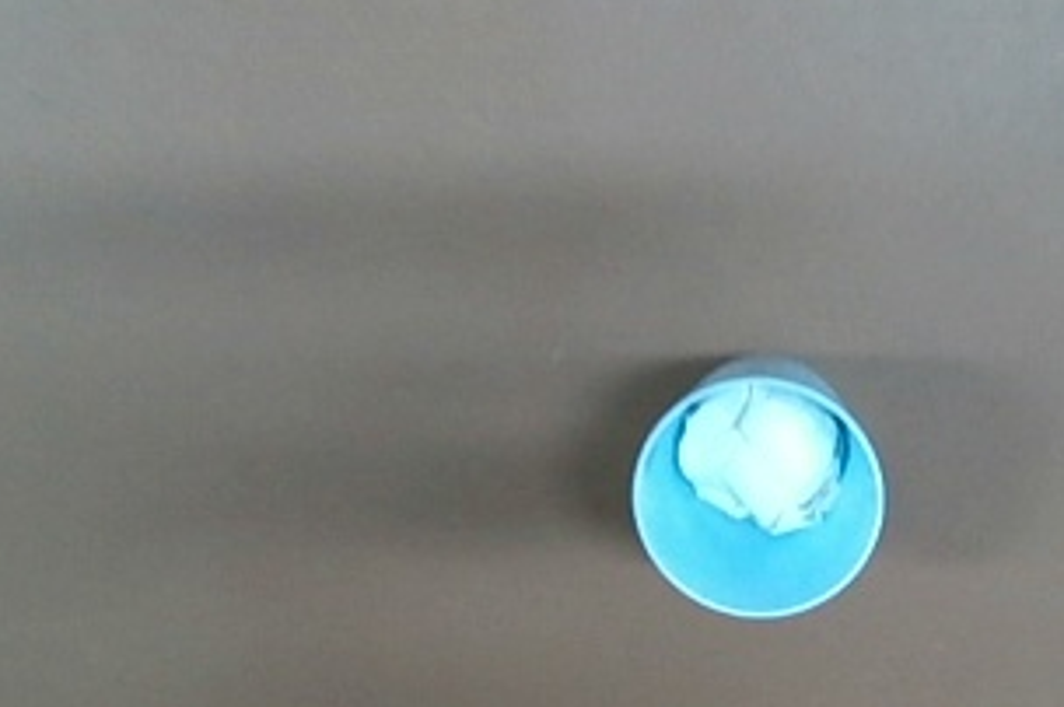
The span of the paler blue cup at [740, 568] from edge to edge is 8.6 cm.
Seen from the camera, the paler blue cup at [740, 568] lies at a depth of 44.5 cm.
